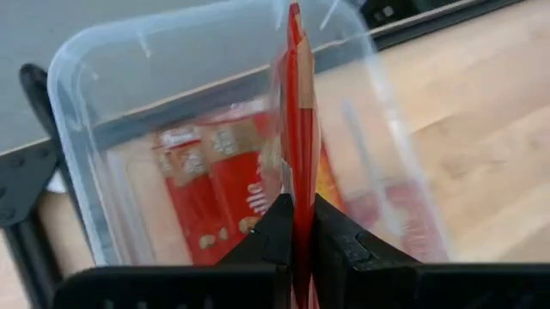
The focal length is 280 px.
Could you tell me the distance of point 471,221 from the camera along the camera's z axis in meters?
0.347

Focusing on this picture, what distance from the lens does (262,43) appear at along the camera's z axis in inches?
7.77

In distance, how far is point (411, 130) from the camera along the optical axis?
348 millimetres

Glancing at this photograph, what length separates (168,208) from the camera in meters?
0.280

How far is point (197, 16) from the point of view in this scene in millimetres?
160

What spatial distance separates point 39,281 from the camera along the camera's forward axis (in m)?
0.233

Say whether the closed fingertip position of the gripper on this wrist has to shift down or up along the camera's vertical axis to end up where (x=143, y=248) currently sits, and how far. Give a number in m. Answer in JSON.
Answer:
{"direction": "down", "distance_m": 0.070}

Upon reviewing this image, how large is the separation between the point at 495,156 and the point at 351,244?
0.411 m

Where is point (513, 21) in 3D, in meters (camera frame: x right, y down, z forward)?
(0.349, -0.200, 0.407)

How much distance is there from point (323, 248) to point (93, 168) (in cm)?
13.3

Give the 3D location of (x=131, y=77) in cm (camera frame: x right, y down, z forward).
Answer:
(-9.2, -5.0, 17.4)

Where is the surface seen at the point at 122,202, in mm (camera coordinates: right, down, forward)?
(-153, 45, 273)

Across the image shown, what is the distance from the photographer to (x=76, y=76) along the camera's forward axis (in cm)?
14.3

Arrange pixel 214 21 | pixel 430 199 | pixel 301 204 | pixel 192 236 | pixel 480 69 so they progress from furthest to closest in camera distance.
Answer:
pixel 480 69, pixel 430 199, pixel 192 236, pixel 214 21, pixel 301 204

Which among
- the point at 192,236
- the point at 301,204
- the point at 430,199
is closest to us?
the point at 301,204

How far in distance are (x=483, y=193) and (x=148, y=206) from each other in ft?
1.324

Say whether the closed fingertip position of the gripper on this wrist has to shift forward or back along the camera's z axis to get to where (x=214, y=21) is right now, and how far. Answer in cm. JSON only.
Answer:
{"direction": "forward", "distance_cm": 5.4}

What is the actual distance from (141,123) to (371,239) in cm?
27.7

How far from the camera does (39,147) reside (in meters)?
0.241

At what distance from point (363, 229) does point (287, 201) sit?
0.028m

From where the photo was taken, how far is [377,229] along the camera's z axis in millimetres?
313

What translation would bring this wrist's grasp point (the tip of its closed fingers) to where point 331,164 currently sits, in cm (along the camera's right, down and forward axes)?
(5.2, -1.1, 21.0)

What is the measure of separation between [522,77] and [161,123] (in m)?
0.490

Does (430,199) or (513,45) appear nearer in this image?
(430,199)

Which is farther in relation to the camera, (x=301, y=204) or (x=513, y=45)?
(x=513, y=45)

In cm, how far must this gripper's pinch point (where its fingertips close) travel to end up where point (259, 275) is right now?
7.6

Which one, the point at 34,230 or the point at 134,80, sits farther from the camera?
the point at 34,230
